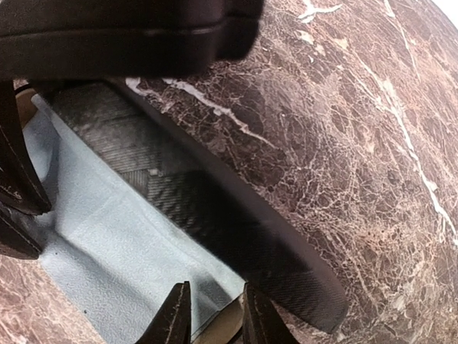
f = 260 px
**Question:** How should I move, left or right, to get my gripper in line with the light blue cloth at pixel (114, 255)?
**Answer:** left

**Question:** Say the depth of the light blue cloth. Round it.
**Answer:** 11 centimeters

